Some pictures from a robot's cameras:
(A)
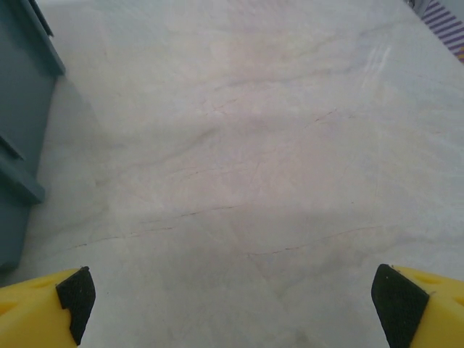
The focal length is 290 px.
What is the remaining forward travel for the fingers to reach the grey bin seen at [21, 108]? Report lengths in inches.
4.8 inches
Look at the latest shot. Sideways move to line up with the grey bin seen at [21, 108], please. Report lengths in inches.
5.5 inches to the left
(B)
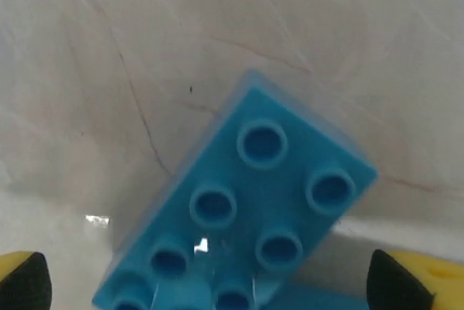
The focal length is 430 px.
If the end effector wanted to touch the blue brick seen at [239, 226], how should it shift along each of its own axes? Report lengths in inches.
0.2 inches to the right, 0.5 inches up, 0.0 inches forward
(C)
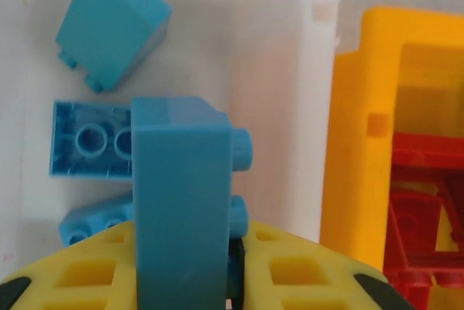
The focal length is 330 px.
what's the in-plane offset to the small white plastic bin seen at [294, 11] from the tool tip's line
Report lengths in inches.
1.4 inches to the right, 2.2 inches up
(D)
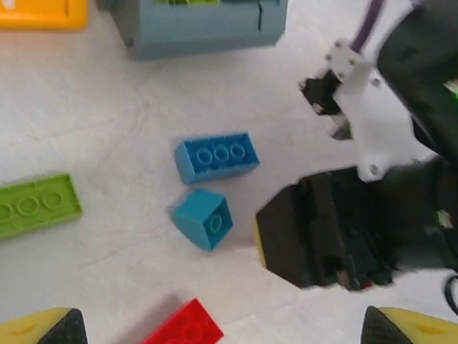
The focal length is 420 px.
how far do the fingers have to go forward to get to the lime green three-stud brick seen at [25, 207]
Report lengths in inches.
6.5 inches
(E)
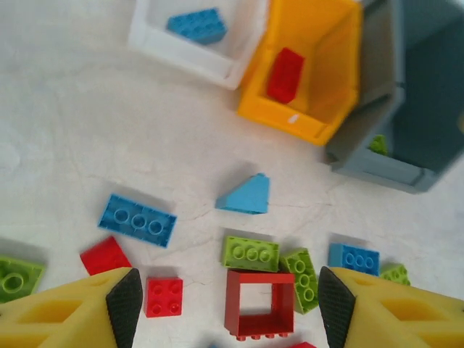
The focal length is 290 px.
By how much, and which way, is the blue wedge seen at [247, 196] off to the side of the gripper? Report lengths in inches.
0.8 inches to the right
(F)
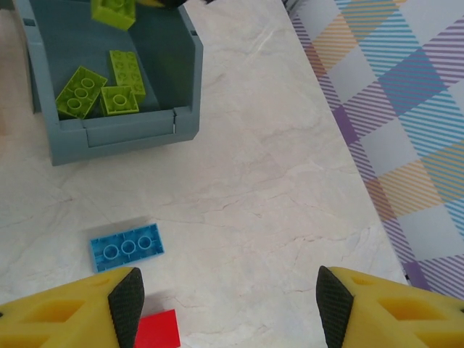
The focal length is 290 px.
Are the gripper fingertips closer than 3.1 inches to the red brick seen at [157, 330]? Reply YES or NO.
NO
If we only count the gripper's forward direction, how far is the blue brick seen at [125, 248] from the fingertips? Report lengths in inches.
5.7 inches
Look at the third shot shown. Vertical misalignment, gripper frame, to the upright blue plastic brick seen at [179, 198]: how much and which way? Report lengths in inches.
1.3 inches up
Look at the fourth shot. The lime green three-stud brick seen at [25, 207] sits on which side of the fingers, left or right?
left
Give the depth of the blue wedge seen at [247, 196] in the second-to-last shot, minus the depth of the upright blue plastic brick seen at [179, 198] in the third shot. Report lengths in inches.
9.1 inches
